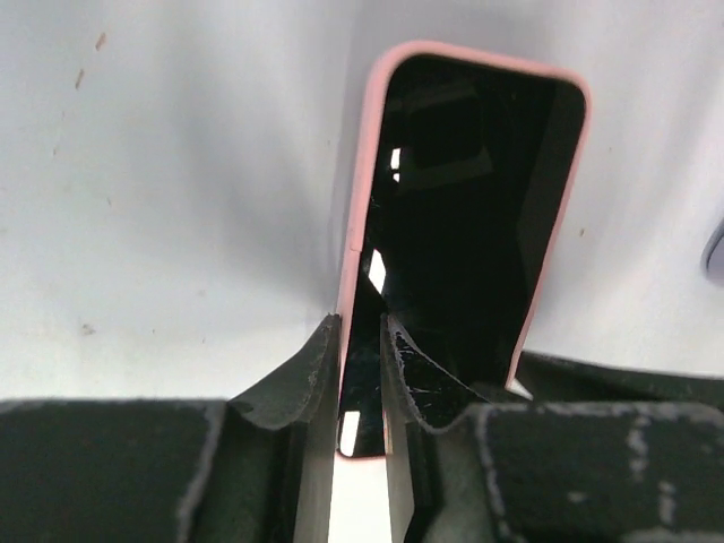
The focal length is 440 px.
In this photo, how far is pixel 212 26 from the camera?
4.57 inches

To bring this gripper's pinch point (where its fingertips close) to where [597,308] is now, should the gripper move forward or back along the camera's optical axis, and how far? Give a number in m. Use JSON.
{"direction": "forward", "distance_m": 0.043}

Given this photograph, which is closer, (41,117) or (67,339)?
(41,117)

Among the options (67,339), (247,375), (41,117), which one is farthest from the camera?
(247,375)

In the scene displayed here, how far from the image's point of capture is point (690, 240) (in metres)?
0.193

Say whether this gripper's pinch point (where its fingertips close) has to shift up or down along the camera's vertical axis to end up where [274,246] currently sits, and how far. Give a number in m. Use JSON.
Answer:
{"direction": "up", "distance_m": 0.025}

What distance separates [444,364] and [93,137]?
13.9 centimetres

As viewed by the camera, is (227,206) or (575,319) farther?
(575,319)

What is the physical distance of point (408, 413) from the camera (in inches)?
2.81

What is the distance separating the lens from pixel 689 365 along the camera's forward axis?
0.227 m

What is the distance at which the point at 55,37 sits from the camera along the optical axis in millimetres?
108

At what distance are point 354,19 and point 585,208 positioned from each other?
0.111 meters

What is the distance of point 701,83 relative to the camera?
164 millimetres

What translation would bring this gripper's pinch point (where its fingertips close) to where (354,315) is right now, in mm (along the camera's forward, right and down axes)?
(7, -1, -2)

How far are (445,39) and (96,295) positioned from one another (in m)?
0.131

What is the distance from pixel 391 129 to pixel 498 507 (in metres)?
0.119

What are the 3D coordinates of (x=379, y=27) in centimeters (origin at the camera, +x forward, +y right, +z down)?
(12.7, 0.5, -6.9)

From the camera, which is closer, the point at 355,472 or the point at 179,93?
the point at 179,93

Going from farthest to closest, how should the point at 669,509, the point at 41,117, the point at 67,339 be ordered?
1. the point at 67,339
2. the point at 41,117
3. the point at 669,509

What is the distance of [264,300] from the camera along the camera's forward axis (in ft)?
0.486

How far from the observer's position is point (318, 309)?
0.155 meters

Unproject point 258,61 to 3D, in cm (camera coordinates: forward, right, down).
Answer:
(12.2, -2.9, -5.7)

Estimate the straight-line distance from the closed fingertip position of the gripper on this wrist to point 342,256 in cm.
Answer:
2.3

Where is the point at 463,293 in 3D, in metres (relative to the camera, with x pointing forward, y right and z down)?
(0.163, 0.037, 0.009)

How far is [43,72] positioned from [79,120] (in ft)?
0.041

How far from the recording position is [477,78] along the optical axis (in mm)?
136

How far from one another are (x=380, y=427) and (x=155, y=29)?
153mm
